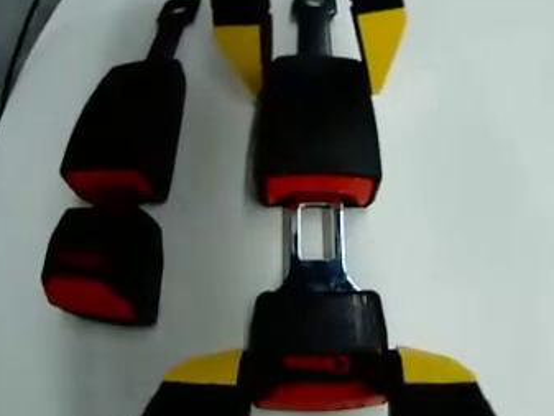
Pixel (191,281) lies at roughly 151 mm from the camera.
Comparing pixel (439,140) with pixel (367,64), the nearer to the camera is pixel (367,64).
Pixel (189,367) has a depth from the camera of 93 mm.
